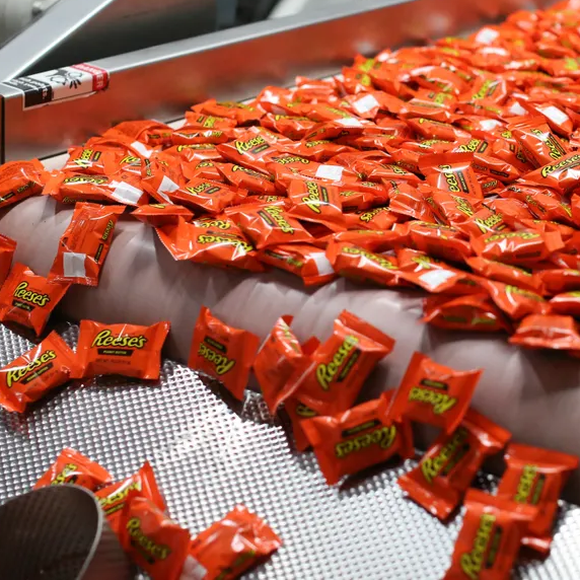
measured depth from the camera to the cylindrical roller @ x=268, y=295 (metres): 1.45
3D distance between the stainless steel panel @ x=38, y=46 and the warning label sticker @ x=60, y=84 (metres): 0.10
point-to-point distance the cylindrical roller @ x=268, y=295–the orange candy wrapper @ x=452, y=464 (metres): 0.23
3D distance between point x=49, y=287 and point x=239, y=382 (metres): 0.21
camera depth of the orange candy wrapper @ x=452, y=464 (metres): 1.33
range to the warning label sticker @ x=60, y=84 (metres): 1.69
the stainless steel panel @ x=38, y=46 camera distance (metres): 1.76
